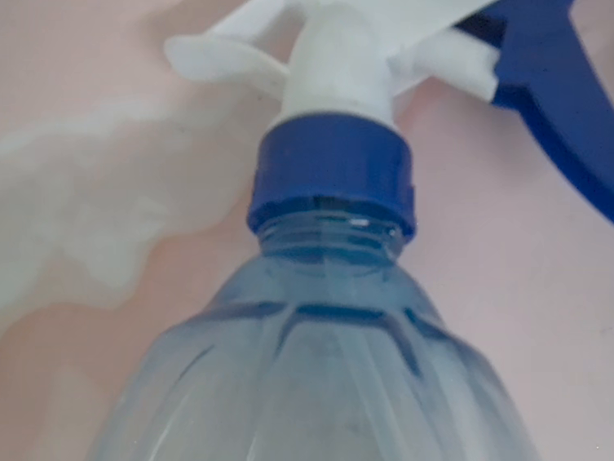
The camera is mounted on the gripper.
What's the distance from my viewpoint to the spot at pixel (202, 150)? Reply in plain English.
Its depth is about 12.7 centimetres.
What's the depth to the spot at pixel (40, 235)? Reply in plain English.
Roughly 12.8 centimetres.
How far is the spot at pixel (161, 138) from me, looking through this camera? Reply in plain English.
Roughly 12.8 centimetres from the viewpoint.
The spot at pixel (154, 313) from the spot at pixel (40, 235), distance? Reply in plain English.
I'd say 3.1 centimetres.
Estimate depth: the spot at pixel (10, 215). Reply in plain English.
Close to 12.9 centimetres.
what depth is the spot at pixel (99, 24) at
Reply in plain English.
Looks like 13.1 centimetres.
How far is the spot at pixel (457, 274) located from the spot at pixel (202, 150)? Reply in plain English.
It's about 6.3 centimetres.
